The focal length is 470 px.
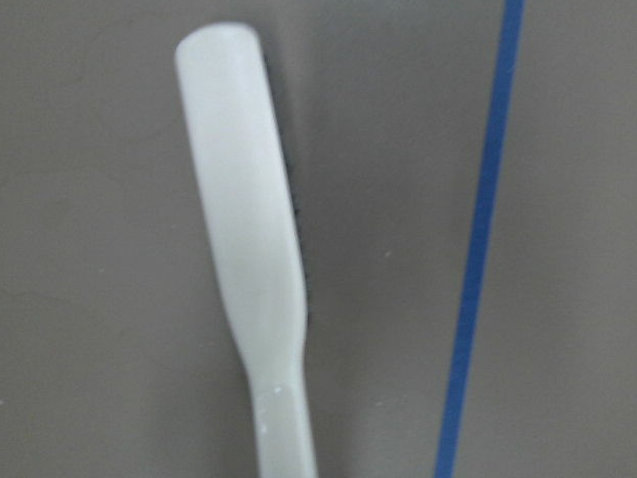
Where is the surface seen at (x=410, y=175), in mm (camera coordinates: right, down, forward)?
(53, -36, 270)

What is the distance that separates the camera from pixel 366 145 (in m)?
0.270

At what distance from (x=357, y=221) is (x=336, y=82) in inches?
3.12

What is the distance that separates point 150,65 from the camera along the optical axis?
0.269 metres

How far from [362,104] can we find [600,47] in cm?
13.6

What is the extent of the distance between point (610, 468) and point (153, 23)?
14.52 inches

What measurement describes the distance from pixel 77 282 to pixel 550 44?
302 millimetres

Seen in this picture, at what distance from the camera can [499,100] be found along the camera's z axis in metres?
0.266

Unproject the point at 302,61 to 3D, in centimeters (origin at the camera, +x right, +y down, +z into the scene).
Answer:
(-0.9, -10.1, 26.9)

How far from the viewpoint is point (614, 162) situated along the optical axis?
0.266 metres

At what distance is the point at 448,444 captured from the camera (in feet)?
0.909

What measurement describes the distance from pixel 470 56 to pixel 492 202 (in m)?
0.083

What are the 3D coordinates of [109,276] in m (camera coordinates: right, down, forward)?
(-0.121, 0.022, 0.276)

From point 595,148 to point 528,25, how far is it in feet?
0.258

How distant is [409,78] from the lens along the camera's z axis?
26.7 cm

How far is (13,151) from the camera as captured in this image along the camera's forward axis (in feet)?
0.903

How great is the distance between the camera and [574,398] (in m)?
0.274

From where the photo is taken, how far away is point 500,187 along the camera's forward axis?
269mm
